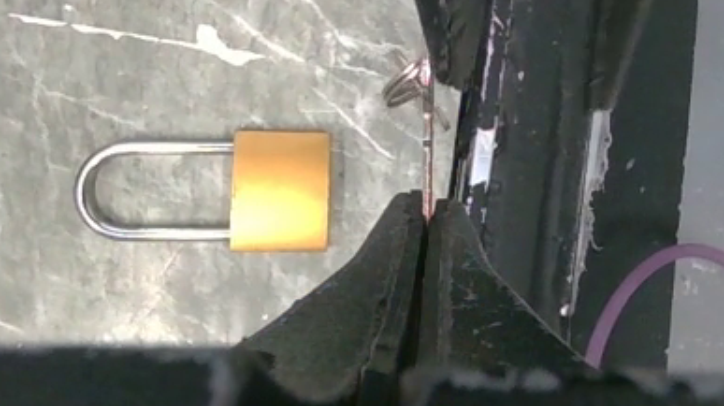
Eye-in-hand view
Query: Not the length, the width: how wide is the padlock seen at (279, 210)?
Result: 4.7 cm.
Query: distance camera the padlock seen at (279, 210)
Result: 37.6 cm.
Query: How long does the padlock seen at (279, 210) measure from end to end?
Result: 11.6 cm.
